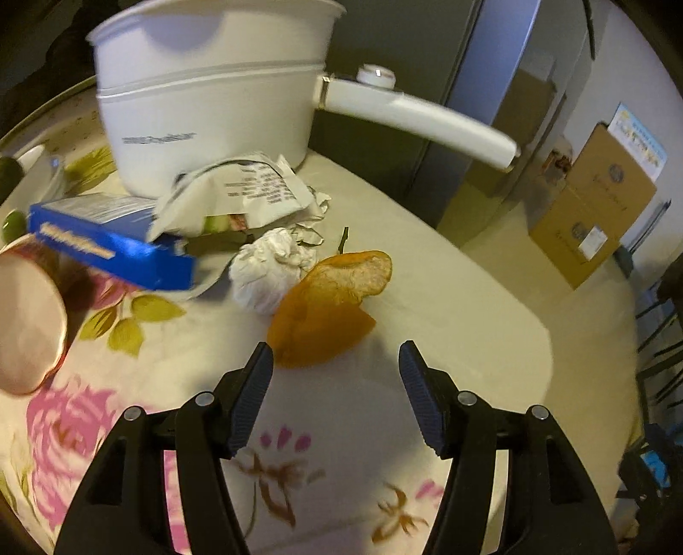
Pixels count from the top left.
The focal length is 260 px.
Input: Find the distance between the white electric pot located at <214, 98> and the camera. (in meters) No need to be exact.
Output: That's 0.12 meters.
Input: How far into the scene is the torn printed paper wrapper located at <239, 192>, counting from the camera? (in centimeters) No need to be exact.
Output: The depth is 13 centimeters.
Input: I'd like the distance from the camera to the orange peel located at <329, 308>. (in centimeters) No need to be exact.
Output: It's roughly 14 centimeters from the lens.
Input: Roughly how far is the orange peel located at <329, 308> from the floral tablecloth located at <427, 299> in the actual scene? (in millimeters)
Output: Best guess: 85 millimeters.
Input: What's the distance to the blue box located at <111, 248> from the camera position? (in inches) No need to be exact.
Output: Looks like 4 inches.
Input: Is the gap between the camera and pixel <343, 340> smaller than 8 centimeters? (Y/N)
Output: N
